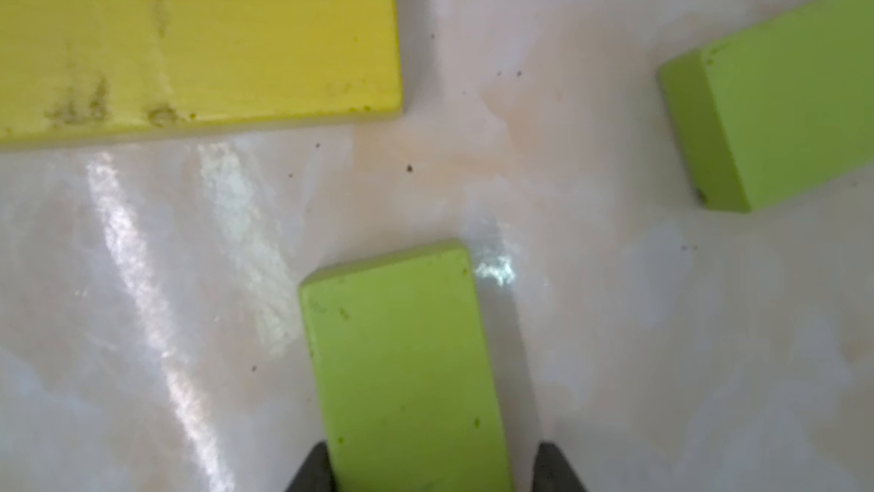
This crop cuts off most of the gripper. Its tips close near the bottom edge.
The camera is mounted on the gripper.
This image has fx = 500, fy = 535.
Input: In camera terms, does the TCP go up or down to point at the short lime green block seen at (414,440)? Answer in a sentence.
Output: To line up on the short lime green block seen at (414,440), the camera view shows the gripper should go up.
Input: How far does the short lime green block seen at (414,440) sit to either side of the jaws? Answer in a sentence.
Output: Seen from the wrist camera, the short lime green block seen at (414,440) is offset from the fingertips by 0.6 cm left.
